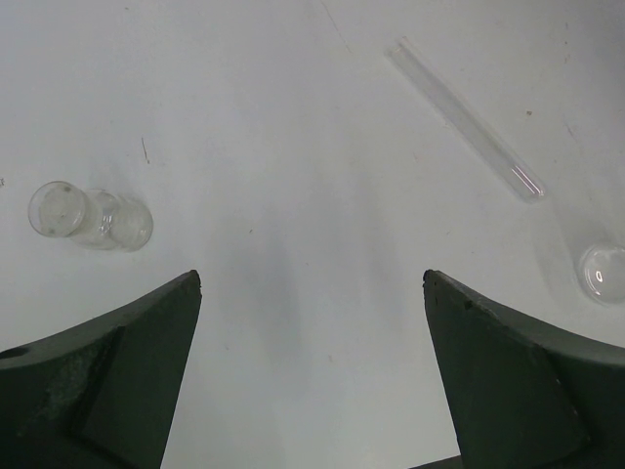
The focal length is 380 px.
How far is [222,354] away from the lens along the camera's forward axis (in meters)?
0.31

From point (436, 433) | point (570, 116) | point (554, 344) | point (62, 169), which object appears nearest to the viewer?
point (554, 344)

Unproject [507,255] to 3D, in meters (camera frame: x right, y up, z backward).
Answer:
(0.155, -0.014, -0.307)

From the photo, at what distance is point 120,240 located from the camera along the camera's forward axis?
30.0cm

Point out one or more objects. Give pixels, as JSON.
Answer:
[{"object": "clear tube", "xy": [465, 117]}, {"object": "small beaker", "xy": [604, 274]}]

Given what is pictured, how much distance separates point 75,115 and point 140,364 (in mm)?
332

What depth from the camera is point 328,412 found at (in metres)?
0.30

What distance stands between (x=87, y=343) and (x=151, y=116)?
0.31m

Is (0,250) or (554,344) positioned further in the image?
(0,250)

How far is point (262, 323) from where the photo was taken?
31.3 centimetres

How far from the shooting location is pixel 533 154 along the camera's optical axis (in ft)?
1.03

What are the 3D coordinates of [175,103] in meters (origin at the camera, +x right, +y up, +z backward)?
(-0.126, 0.121, -0.341)

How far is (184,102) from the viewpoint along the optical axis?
34.1 centimetres

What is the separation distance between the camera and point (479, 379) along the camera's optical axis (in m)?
0.10

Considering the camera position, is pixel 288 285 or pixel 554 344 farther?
pixel 288 285

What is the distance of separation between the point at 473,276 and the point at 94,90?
372 mm

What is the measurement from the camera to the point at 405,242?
313 millimetres

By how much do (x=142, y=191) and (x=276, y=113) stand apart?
13.6 centimetres
